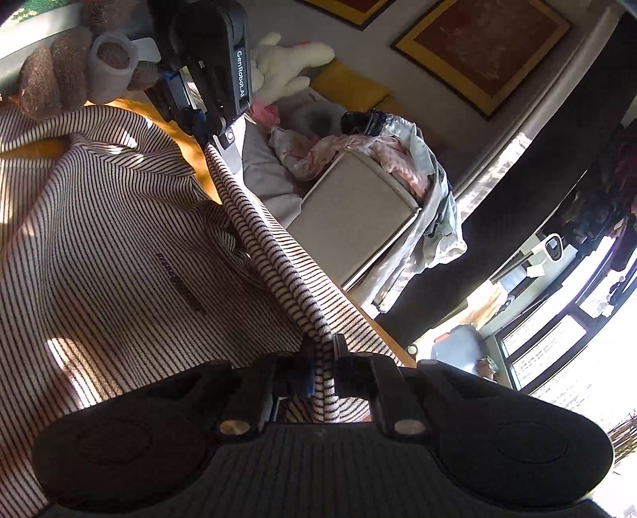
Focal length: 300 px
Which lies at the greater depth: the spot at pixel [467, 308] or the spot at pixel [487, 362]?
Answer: That's the spot at pixel [487, 362].
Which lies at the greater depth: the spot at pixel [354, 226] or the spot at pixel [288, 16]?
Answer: That's the spot at pixel [288, 16].
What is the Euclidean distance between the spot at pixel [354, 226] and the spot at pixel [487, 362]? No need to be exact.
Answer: It's about 8 feet.
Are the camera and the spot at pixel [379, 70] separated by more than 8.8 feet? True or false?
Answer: False
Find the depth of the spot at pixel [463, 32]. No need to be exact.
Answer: About 4 feet.
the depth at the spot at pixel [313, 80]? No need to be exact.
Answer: Depth: 4 feet.
